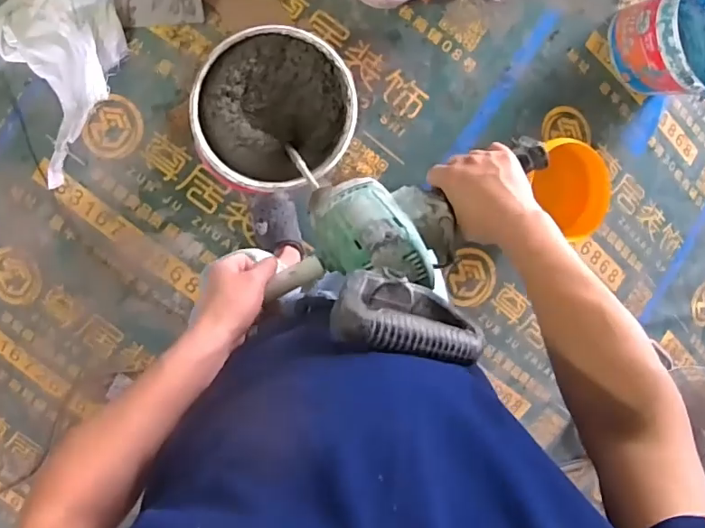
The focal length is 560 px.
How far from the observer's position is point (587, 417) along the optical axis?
1.309 ft

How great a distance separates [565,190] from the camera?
1.34 m

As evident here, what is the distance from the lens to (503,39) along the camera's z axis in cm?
132.8

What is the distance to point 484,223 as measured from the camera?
1.757 ft

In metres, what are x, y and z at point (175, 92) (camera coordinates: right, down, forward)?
(-0.422, -0.413, 1.248)

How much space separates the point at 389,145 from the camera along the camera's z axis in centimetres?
136.1

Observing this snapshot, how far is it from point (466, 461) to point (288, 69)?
2.906 feet

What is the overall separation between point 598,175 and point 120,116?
119.4 cm

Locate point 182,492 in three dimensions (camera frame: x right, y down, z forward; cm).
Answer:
(-10.2, 14.6, 31.8)

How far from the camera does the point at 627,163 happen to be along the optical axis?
150.1cm

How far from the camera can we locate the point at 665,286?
1587 mm

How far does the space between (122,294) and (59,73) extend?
580 millimetres

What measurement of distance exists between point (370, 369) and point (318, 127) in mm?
736

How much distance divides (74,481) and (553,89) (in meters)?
1.45

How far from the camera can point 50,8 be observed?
1.08 m

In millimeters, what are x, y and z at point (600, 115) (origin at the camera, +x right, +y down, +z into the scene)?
(727, -406, 1452)

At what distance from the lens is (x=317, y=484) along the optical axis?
29.6cm

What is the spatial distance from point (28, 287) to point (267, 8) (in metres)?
0.95
